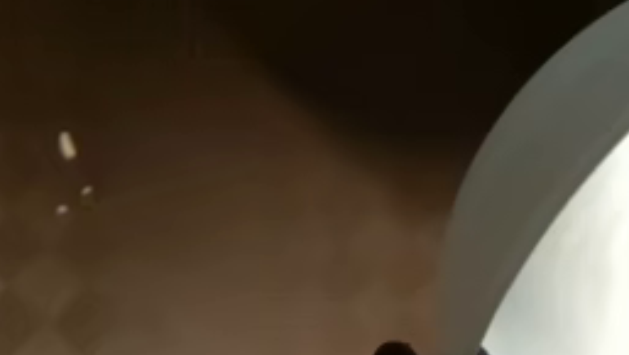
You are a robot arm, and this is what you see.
If I drew a straight line from the surface at (277, 248) to the surface at (62, 187), how long would it be? I need it in millimetres. Just about 53 mm.
Is the surface at (118, 231) in excess of 96 mm from the lens? Reply YES or NO. YES
What's the distance to the surface at (79, 216) from the camera position? I need it in millimetres. Somewhere near 198 mm.
which one is more distant the surface at (627, 326) or the surface at (277, 248) It's the surface at (277, 248).
